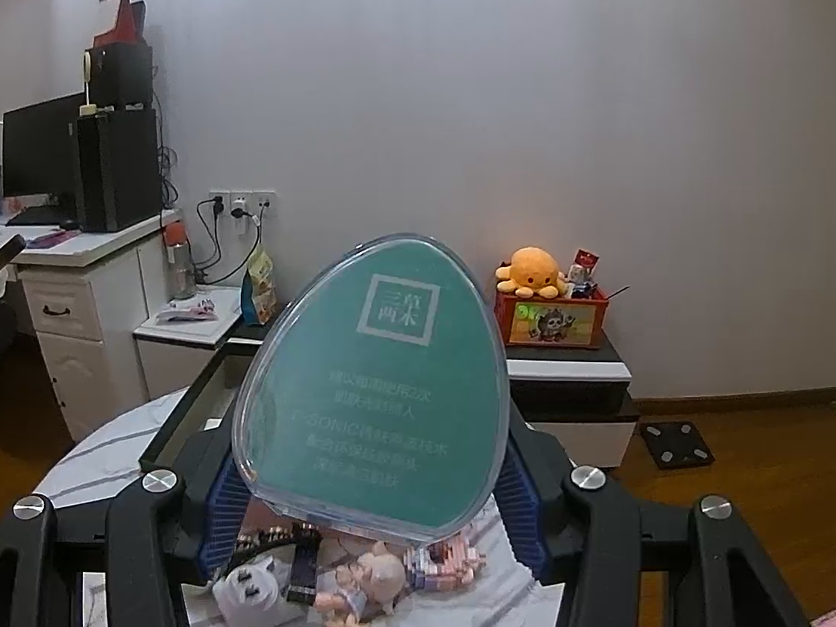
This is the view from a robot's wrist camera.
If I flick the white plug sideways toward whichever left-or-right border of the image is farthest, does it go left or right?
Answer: right
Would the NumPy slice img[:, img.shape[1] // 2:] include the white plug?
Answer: no
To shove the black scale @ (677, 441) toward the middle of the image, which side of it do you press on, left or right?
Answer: right
